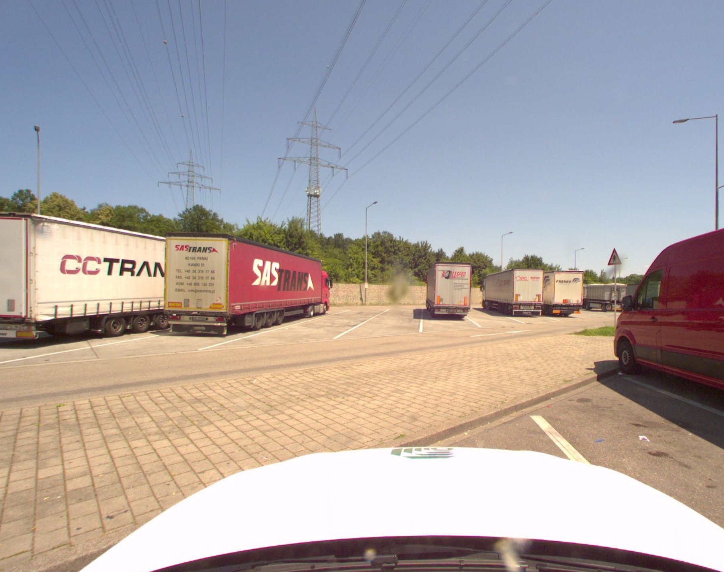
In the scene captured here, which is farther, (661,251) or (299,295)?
(299,295)

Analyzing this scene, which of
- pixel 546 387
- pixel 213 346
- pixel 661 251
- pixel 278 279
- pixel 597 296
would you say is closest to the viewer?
pixel 546 387

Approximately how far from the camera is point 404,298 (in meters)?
53.3

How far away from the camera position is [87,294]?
1482 cm

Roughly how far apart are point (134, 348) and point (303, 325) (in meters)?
9.16

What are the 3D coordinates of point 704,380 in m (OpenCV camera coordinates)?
(4.94, 1.34, 4.88)

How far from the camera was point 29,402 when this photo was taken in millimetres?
6378

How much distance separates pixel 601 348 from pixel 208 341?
44.1 ft

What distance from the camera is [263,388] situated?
6.42 meters

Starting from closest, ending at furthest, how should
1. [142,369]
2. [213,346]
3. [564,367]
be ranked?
1. [564,367]
2. [142,369]
3. [213,346]

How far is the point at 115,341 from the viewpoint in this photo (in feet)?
49.8

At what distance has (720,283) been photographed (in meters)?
4.64

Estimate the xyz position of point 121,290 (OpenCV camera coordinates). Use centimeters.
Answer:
(-899, 19, 1627)

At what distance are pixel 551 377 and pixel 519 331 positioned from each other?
1161cm

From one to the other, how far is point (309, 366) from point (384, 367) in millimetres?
1895

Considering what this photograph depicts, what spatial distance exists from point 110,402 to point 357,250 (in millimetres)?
48577

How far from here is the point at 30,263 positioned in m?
13.0

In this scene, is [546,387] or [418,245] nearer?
[546,387]

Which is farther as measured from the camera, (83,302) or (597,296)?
(597,296)

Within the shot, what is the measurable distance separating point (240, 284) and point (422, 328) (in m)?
9.22

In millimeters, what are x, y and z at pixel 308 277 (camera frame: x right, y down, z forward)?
(-3308, -493, 25891)

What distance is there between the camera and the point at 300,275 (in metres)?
24.5

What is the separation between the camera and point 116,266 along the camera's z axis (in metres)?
16.1
